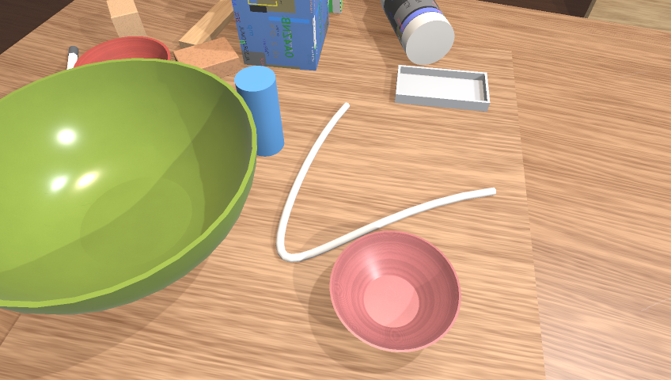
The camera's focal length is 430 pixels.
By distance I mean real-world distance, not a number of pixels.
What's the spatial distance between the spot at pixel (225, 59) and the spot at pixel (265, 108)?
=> 0.126 m
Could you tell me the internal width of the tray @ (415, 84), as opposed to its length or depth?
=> 0.040 m
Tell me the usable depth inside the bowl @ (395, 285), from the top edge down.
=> 0.022 m
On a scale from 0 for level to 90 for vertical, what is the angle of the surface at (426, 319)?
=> 41 deg
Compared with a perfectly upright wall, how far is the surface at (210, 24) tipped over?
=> 90 deg
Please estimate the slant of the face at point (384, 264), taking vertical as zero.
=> 50 deg
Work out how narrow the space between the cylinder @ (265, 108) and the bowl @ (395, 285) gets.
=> 0.118 m
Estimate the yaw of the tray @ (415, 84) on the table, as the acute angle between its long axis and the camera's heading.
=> 81 deg
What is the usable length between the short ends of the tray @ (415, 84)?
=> 0.081 m
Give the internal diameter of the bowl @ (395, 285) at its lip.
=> 0.078 m
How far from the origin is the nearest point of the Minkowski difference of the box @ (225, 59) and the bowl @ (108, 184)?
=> 0.071 m
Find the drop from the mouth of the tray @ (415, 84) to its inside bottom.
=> 0.008 m
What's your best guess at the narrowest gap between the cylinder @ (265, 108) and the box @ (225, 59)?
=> 0.090 m
